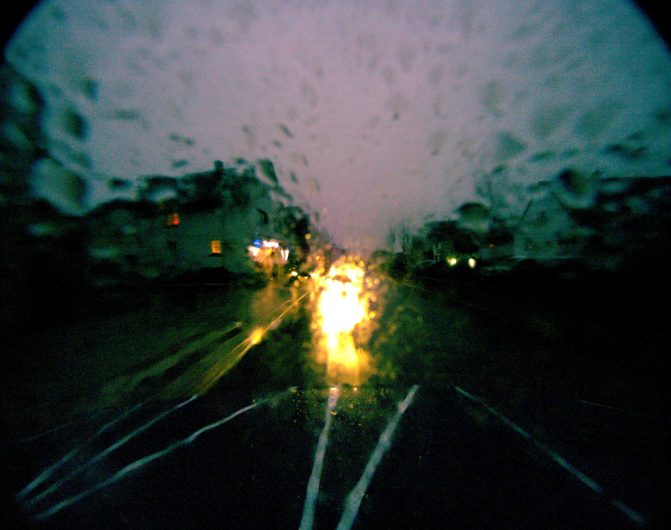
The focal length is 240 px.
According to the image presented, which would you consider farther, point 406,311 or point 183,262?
point 183,262

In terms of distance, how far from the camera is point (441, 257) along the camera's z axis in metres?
53.6

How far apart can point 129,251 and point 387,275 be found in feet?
81.1

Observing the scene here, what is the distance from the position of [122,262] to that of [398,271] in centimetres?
2495

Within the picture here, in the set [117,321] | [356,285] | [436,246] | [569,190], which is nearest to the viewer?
[117,321]

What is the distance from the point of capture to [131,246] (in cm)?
2008

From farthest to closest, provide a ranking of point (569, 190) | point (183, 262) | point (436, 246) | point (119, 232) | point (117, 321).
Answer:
point (436, 246) > point (569, 190) > point (119, 232) > point (183, 262) > point (117, 321)

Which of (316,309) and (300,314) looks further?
(316,309)

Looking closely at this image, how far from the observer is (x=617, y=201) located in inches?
825

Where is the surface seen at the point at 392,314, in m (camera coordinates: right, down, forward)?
(1.95, 1.65, 8.24)

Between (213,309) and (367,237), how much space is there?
1891 inches

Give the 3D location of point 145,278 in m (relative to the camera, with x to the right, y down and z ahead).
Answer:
(-16.15, 0.91, 19.85)

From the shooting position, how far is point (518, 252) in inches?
1065

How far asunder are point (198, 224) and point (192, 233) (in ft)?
2.98

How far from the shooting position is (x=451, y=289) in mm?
11197

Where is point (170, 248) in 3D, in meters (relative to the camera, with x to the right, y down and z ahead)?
(-13.81, -1.64, 19.63)

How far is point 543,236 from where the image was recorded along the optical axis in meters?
23.4

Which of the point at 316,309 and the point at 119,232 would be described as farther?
the point at 119,232

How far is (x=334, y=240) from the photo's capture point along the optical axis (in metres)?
44.7

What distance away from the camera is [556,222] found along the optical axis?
71.4ft

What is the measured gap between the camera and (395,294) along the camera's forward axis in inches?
548

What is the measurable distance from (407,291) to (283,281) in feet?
37.2

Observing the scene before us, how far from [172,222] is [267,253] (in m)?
7.92
